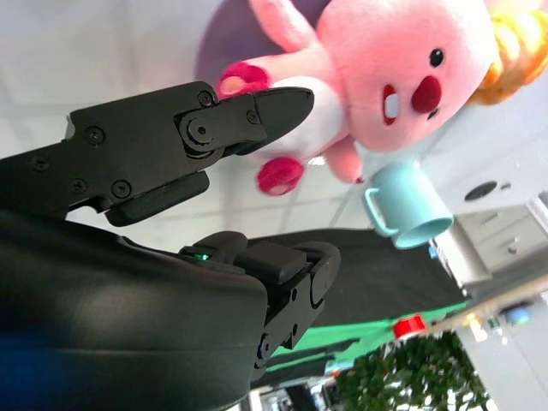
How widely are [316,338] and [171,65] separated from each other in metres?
0.846

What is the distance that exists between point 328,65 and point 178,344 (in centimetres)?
17.6

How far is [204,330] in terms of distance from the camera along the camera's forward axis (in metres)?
0.070

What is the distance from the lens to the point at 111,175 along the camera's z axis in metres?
0.071

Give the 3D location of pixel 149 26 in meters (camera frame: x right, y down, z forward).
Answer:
(-0.088, -0.126, 0.231)

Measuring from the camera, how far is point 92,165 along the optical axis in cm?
6.9

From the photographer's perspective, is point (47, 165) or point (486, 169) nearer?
point (47, 165)

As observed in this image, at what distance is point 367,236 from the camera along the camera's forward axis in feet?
3.194

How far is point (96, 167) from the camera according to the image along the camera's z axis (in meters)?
0.069

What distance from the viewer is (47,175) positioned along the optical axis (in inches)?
2.49

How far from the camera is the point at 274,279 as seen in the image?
10.9 centimetres

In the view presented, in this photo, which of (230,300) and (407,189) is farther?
(407,189)

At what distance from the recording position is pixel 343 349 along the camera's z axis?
117.6 centimetres

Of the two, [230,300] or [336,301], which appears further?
[336,301]

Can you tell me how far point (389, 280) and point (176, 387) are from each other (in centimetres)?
98.4

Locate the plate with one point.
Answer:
(227, 44)

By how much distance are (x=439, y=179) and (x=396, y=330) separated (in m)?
0.722

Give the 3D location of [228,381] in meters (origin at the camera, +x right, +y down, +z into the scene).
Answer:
(-0.011, 0.040, 0.077)

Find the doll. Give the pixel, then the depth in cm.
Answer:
[377, 77], 18.7 cm
